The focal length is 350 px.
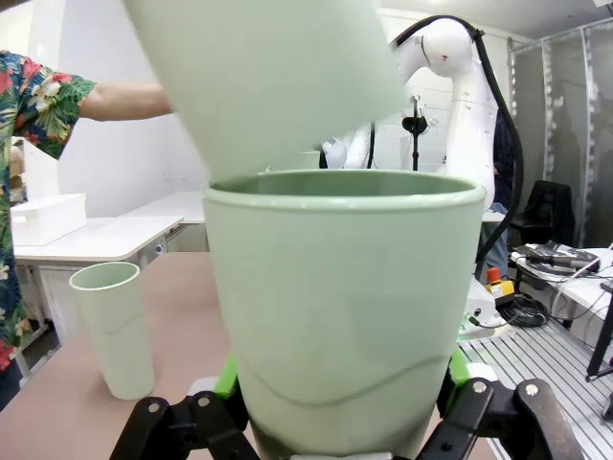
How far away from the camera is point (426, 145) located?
3.360 meters

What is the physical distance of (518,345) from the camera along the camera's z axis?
2.298 ft

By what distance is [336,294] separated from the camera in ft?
0.229

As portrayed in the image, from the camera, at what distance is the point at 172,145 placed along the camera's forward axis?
3.173 m

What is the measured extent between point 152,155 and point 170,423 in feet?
10.213

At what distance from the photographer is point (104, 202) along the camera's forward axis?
205.0 cm

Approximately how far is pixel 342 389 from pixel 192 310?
23.41 inches

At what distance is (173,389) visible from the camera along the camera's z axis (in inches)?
15.65

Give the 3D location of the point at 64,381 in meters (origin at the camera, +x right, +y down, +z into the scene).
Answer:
(-0.343, 0.203, 0.372)

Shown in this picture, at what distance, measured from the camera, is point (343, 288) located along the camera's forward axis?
0.227 feet

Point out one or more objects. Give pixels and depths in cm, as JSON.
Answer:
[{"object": "white rectangular plastic basket", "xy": [43, 218], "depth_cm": 102.9}, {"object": "separate white table", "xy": [105, 240], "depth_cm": 111.0}]

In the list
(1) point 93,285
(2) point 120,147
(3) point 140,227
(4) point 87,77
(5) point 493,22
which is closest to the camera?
(1) point 93,285

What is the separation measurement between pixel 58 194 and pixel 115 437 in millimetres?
1771

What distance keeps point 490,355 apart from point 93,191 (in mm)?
2235

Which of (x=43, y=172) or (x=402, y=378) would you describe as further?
(x=43, y=172)

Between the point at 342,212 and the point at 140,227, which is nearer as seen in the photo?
the point at 342,212

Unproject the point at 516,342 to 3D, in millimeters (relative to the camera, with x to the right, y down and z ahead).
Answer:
(506, 257, 714)

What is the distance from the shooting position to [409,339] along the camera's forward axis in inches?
3.08
